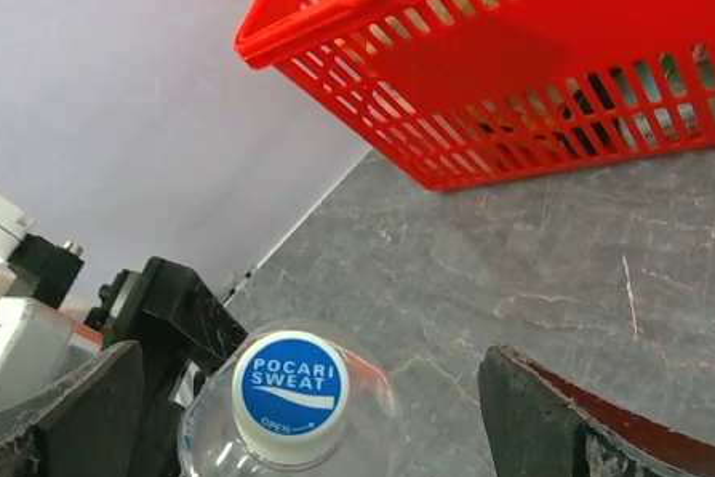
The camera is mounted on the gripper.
Input: Measure the width of the cap from the image. Use cm. Round it. Spell it out.
Output: Three centimetres.
Input: Depth of the cap from the viewer, in cm? Round it. Spell it out.
Output: Sixteen centimetres.
